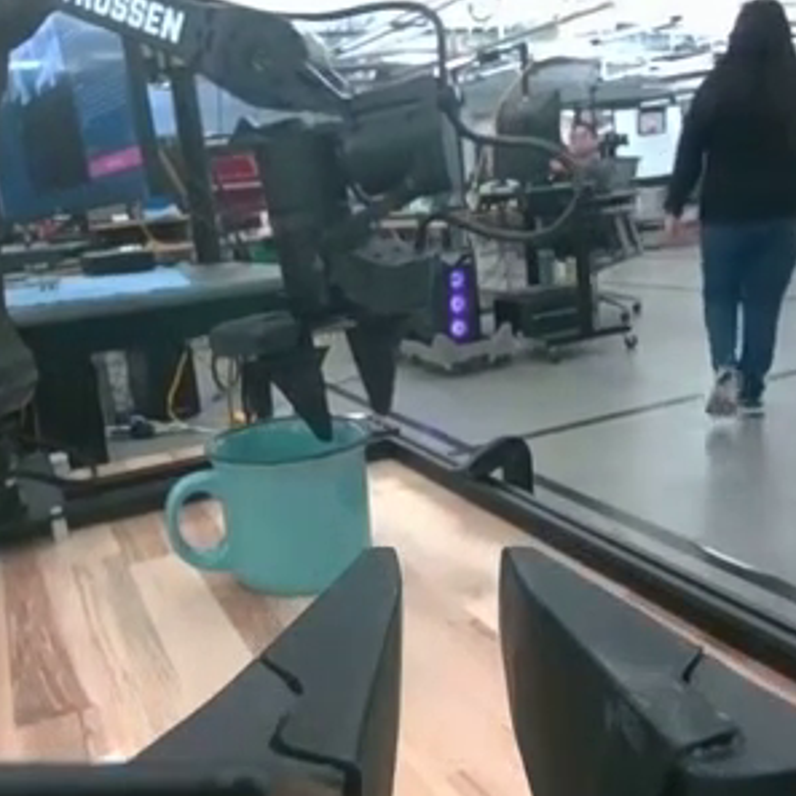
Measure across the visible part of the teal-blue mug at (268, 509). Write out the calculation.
Real span ~ 12.3 cm
Opposite edges: (268, 422), (268, 593)
Span in pixels = 593 - 422 = 171 px
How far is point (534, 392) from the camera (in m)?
4.38
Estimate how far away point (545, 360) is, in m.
5.02
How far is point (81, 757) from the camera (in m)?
0.43
